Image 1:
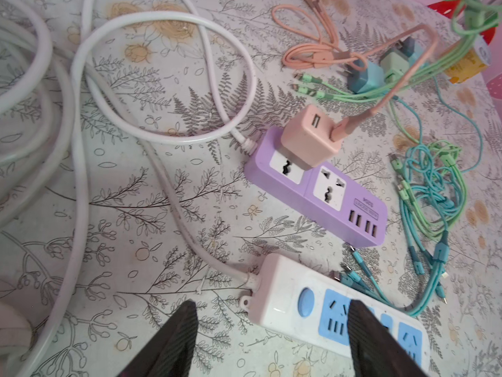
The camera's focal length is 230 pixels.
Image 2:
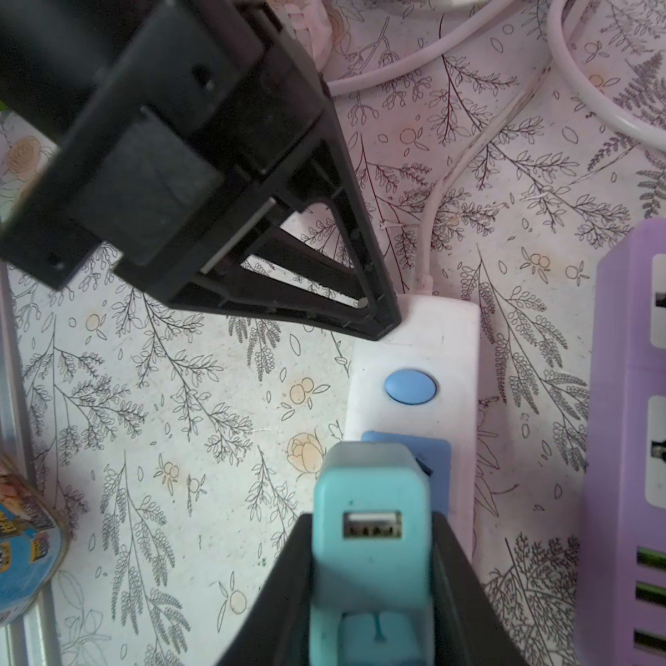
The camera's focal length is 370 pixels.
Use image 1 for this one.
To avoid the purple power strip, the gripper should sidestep left.
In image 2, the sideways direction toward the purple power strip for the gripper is right.
